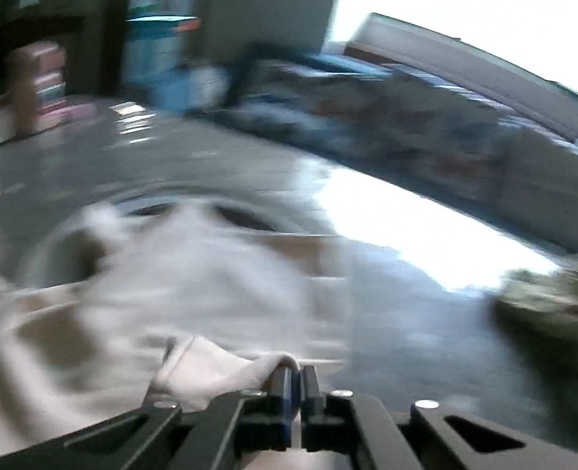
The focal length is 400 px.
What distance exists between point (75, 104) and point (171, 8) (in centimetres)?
371.3

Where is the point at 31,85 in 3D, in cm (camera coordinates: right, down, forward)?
(-42.4, -26.0, 51.5)

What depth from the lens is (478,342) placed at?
1.114 feet

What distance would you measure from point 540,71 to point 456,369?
2685 mm

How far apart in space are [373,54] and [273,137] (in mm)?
854

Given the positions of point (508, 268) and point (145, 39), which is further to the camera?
point (145, 39)

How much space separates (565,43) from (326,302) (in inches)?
109.91

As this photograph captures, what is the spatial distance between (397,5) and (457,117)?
1273 millimetres

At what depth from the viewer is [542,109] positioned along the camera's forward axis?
2.084 meters

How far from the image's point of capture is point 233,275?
1.166ft

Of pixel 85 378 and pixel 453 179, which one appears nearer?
pixel 85 378

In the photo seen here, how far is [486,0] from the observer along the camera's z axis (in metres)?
2.057

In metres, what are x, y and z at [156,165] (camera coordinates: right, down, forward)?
(-0.181, -0.098, 0.516)

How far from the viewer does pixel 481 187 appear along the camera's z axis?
64.47 inches

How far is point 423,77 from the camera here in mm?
1636

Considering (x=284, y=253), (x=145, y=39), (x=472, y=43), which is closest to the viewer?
(x=284, y=253)

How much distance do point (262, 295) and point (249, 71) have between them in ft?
5.934

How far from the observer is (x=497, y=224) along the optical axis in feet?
4.950

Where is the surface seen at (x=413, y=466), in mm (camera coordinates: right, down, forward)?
(22, 40, 57)

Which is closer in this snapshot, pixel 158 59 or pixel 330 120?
pixel 330 120

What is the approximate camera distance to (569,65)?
6.503 ft

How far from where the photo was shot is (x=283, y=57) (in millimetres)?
1901

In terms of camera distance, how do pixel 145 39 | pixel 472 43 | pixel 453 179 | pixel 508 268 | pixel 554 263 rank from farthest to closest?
pixel 145 39 → pixel 472 43 → pixel 453 179 → pixel 554 263 → pixel 508 268
